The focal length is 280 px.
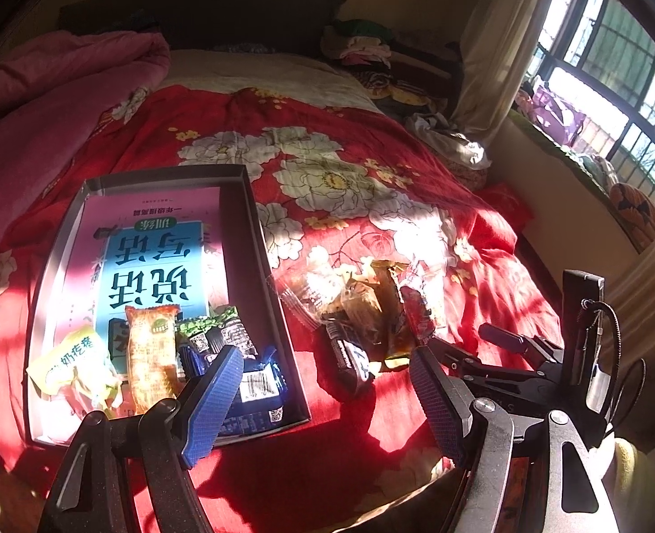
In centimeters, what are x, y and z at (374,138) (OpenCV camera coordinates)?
(10.6, -29.1, 57.5)

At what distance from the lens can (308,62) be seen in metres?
1.27

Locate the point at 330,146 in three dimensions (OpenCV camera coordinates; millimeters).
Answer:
(6, -219, 475)

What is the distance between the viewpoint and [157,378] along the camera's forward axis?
0.15m

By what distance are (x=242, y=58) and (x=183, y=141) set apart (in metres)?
1.14

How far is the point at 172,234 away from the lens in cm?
26.0

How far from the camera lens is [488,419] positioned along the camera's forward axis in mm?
62

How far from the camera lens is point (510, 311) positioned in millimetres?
315

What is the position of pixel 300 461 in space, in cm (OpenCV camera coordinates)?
(-2.0, 14.2, 16.6)

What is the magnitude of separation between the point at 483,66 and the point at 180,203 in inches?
76.23

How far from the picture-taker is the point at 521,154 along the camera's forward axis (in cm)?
129.4

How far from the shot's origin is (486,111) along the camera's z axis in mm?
1330

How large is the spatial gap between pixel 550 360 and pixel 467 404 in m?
0.18

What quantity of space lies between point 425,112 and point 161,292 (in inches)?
70.51

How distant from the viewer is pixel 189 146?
1.231 feet

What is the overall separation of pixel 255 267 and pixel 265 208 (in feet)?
0.31

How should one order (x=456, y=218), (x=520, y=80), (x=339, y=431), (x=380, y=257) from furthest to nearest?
1. (x=520, y=80)
2. (x=456, y=218)
3. (x=380, y=257)
4. (x=339, y=431)

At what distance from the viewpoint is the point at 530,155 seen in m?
1.24

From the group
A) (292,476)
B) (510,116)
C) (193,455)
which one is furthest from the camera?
(510,116)

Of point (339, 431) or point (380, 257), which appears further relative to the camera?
point (380, 257)

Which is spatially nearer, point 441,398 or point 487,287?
point 441,398

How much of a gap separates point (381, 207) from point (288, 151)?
185mm

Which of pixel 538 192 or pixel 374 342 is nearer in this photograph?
pixel 374 342
